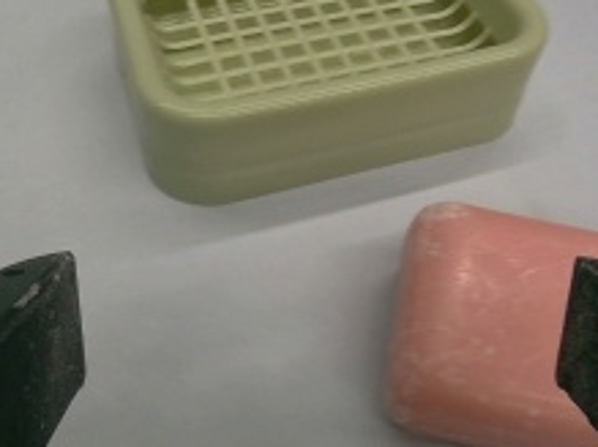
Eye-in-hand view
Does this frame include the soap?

Yes

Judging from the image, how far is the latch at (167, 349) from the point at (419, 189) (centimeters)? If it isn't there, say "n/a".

n/a

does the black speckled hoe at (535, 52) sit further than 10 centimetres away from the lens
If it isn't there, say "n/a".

n/a

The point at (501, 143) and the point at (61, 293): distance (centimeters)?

15.3 centimetres

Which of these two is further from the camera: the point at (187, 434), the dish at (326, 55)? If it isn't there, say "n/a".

The dish at (326, 55)

